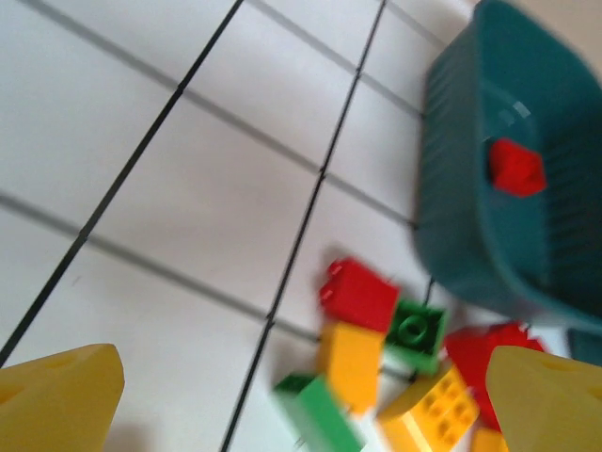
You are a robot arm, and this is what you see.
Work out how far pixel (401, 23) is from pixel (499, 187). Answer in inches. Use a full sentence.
The distance of pixel (401, 23) from pixel (499, 187) is about 6.7 inches.

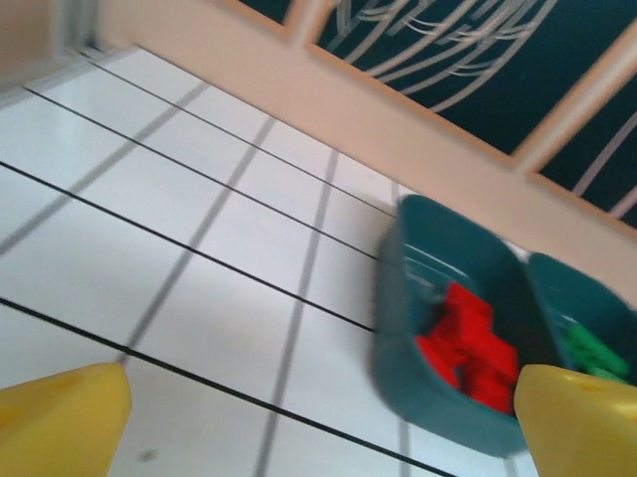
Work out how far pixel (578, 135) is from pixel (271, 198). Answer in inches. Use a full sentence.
The distance of pixel (578, 135) from pixel (271, 198) is about 16.3 inches.

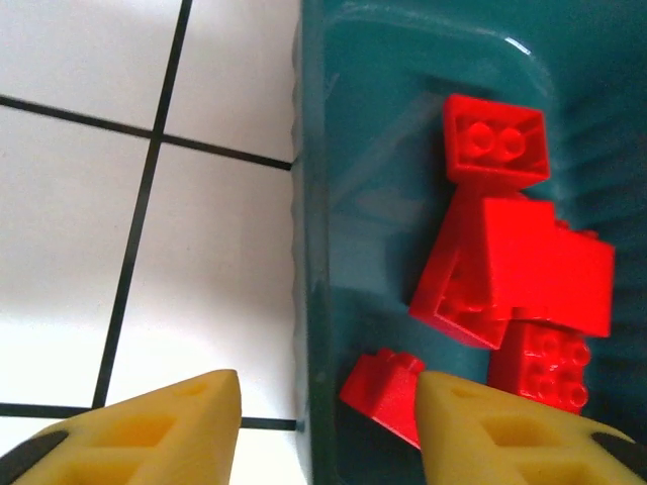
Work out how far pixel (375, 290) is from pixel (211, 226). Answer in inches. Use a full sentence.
The distance of pixel (375, 290) from pixel (211, 226) is about 2.7 inches.

